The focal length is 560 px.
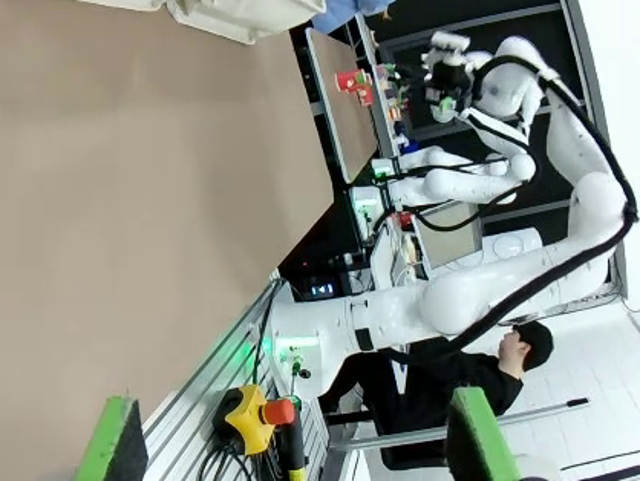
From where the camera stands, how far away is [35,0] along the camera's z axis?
0.335 meters

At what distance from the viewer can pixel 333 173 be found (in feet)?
6.678

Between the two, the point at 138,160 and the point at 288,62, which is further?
the point at 288,62

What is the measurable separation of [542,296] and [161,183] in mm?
673

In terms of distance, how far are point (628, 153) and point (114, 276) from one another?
4493 mm

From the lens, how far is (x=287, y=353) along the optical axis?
3.267ft

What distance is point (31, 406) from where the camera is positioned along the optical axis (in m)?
0.269

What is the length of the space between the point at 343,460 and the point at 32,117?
3.522ft

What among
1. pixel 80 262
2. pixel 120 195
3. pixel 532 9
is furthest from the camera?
pixel 532 9

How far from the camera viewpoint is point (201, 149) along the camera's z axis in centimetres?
56.8

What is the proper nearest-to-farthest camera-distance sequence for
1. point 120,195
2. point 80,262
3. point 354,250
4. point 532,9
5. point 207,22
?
point 80,262 → point 120,195 → point 207,22 → point 354,250 → point 532,9

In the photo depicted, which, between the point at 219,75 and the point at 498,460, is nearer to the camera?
the point at 498,460

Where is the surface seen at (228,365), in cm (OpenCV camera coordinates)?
(-14.2, 19.5, 84.7)

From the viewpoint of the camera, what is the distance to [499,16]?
422.8cm

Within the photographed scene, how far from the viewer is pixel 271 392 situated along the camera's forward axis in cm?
95.0

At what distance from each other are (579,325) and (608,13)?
8.310 ft

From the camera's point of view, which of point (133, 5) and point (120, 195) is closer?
point (120, 195)

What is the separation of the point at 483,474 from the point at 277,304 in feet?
3.177

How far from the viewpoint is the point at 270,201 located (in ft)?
2.460

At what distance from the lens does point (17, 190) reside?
0.974ft

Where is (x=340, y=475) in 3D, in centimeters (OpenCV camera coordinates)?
(5.0, 51.5, 114.6)

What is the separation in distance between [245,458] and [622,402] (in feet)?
10.222

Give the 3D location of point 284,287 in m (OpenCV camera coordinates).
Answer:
(-0.073, 0.095, 1.130)
